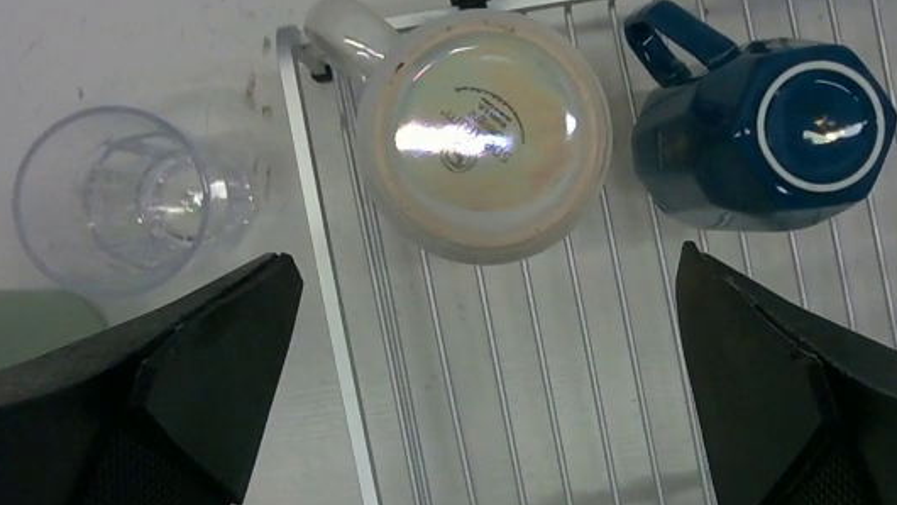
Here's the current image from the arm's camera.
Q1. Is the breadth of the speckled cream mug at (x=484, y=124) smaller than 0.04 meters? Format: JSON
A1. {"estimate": false}

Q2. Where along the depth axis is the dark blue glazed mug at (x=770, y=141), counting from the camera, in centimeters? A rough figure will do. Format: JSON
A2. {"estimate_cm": 23}

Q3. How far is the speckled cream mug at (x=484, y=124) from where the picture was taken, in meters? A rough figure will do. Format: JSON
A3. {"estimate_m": 0.22}

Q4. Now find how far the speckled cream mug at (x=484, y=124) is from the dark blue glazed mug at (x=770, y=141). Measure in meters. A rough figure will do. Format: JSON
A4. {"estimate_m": 0.10}

